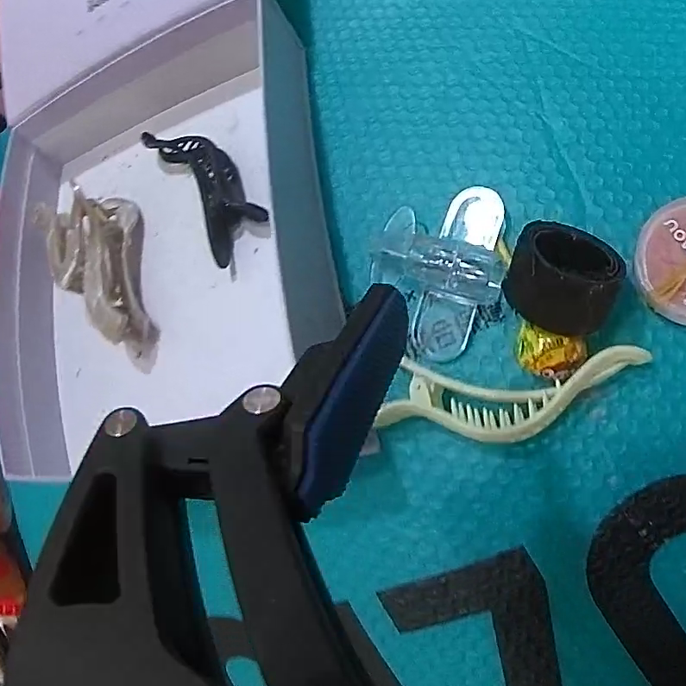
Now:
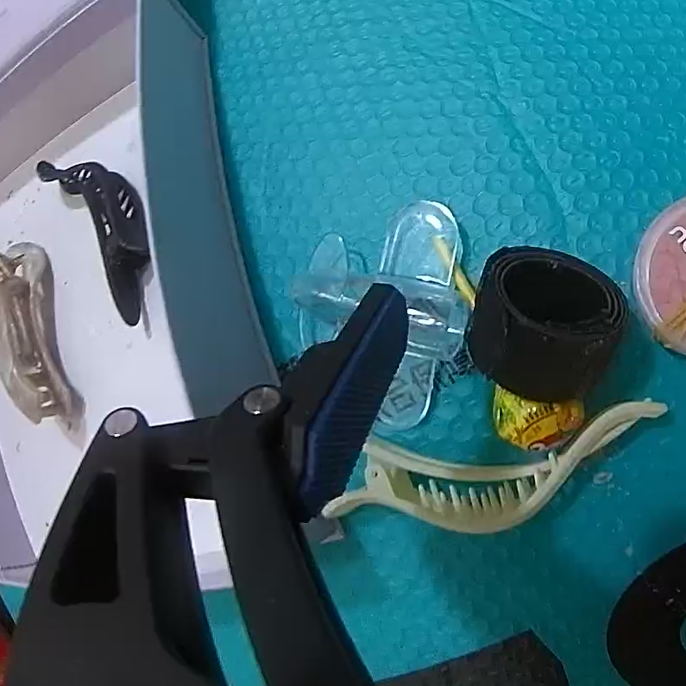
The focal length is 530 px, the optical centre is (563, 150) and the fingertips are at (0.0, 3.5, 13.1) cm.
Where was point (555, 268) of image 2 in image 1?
[574, 239]
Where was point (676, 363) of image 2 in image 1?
[662, 324]
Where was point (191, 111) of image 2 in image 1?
[293, 105]
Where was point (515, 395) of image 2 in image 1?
[536, 328]
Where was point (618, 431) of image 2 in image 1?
[612, 370]
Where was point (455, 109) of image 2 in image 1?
[508, 122]
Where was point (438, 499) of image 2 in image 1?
[465, 415]
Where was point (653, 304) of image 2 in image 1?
[647, 275]
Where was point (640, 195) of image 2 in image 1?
[646, 197]
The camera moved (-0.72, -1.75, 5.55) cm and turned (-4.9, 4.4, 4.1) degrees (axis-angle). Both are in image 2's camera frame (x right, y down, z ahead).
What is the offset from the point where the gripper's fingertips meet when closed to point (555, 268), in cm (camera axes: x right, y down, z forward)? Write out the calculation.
Match in image 1: (574, 239)
Lens distortion: small
Without the rotation = (574, 239) rotated by (4.9, -4.4, -4.1) degrees = (538, 193)
Shift in y = 193 - 268 = -75 px
Pixels from centre = 193 - 150 = 43 px
Depth = (focal length · move down - pixels from centre · move ahead) / shift = (530 · (-1.75) - 43 · 5.55) / (-75) = (-927.5 - 238.65) / (-75) = -1166.15 / (-75) = 15.5 cm
Right of the camera = (x - centre x) · depth / focal length = (555 - 563) · 15.5 / 530 = -0.2 cm
Down from the camera = (y - centre y) · depth / focal length = (268 - 150) · 15.5 / 530 = 3.5 cm
From the fingertips = (right, down, depth) - fingertips = (-0.2, 3.5, 15.5) - (0.0, 3.5, 13.1) = (-0.2, 0.0, 2.4) cm
Between the fingers? no
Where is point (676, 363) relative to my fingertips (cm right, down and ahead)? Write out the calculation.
Match in image 1: (662, 324)
Lens distortion: large, but it has little effect on this depth
Without the rotation = (662, 324) rotated by (4.9, -4.4, -4.1) degrees = (629, 268)
Shift in y = 268 - 363 = -95 px
Pixels from centre = 268 - 150 = 118 px
Depth = (focal length · move down - pixels from centre · move ahead) / shift = (530 · (-1.75) - 118 · 5.55) / (-95) = (-927.5 - 654.9) / (-95) = -1582.4 / (-95) = 16.7 cm
Right of the camera ≈ 3.8 cm
Down from the camera ≈ 7.2 cm
From the fingertips = (right, down, depth) - fingertips = (3.8, 7.2, 16.7) - (0.0, 3.5, 13.1) = (3.8, 3.7, 3.6) cm
Between the fingers? no
